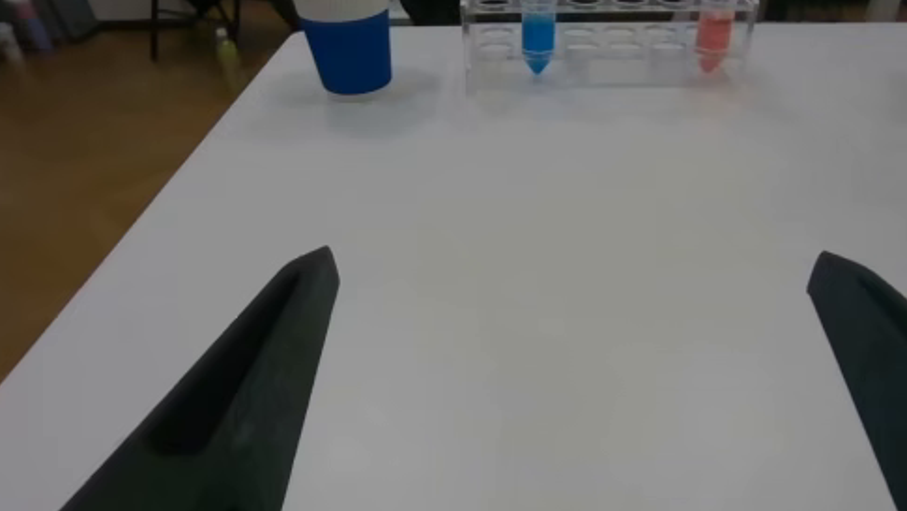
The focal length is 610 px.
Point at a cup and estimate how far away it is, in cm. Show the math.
Location: (356, 68)
Edges: (303, 31), (387, 28)
Span in pixels = sqrt((387 - 303)^2 + (31 - 28)^2) = 84 px
Actual span: about 6.4 cm
Distance = focal length * actual span / span in pixels = 610 * 6.4 / 84 = 46.5 cm
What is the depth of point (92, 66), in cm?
239.4
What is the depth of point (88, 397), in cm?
27.7
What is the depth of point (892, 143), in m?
0.448
